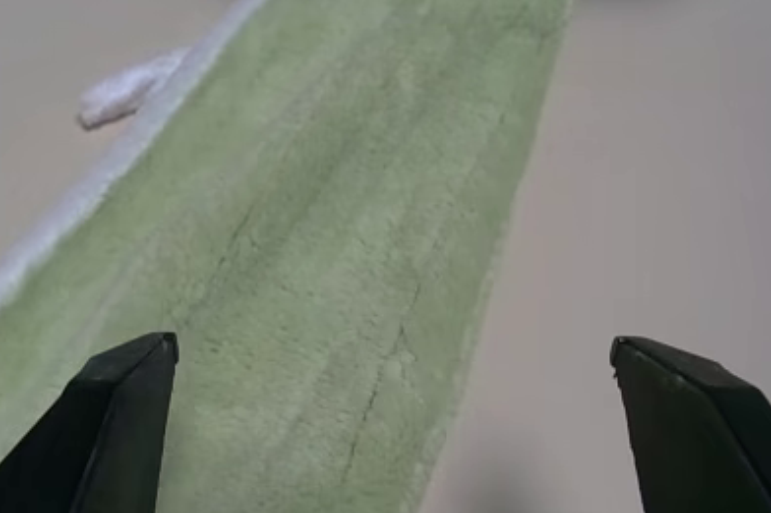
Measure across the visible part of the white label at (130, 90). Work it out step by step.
Physical span ≈ 3.5 cm
Edge pixels: (77, 115), (174, 71)
Span in the image = √((174 - 77)² + (115 - 71)²) = 107 px
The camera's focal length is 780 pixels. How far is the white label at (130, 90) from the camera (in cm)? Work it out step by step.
Depth = focal length × physical span / span in the image = 780 × 3.5 / 107 = 25.5 cm
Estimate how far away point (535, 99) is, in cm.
25.1
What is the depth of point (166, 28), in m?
0.29
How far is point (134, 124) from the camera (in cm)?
23.9
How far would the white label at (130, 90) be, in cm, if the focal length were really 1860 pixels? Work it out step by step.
Depth = focal length × physical span / span in the image = 1860 × 3.5 / 107 = 60.8 cm
